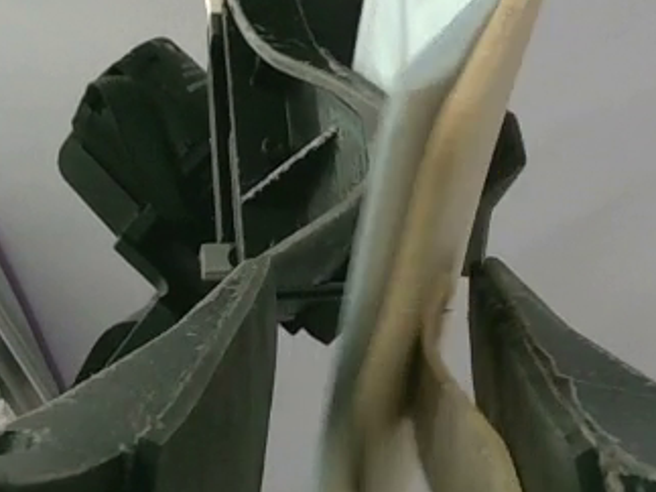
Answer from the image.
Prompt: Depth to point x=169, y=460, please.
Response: Depth: 7.6cm.

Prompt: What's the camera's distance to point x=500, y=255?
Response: It's 67.2cm away.

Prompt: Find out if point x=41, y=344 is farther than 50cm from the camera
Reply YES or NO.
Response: YES

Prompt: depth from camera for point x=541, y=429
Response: Around 8.1cm.

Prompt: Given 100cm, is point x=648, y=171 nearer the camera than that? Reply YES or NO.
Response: YES

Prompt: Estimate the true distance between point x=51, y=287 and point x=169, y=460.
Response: Roughly 70.7cm in a straight line.

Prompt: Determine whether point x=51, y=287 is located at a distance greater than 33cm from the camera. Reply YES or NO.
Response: YES

